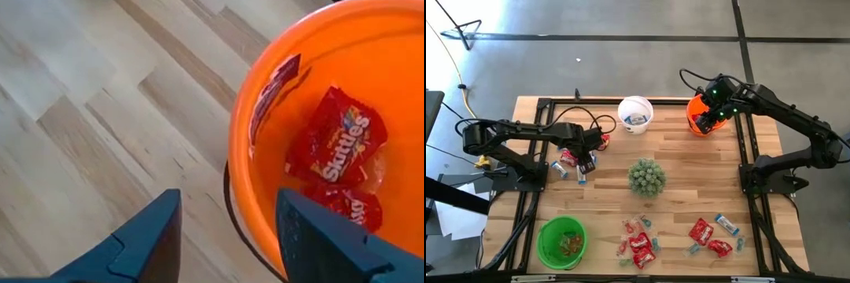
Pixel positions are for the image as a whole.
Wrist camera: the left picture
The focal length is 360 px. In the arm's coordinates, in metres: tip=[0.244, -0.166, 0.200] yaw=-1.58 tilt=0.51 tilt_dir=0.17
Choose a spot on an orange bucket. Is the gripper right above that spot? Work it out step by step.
Orange bucket: pixel (393, 130)
Spot straight below the gripper: (236, 199)
Gap right in the picture ~ 0.127 m
Gap up in the picture ~ 0.053 m
Picture right, in the arm's axes = (cos(yaw), sin(yaw)) = (cos(-1.58), sin(-1.58)) = (-0.009, -1.000)
Picture up, in the arm's axes = (-sin(yaw), cos(yaw)) = (1.000, -0.009)
Move = gap right * picture right + gap up * picture up = 0.127 * (-0.009, -1.000) + 0.053 * (1.000, -0.009) = (0.052, -0.127) m
New position = tip + move = (0.244, -0.166) + (0.052, -0.127) = (0.296, -0.293) m
Distance to move = sqrt(0.052**2 + (-0.127)**2) = 0.137 m
Lined up (within 0.02 m)? 0.137 >= 0.02, so no
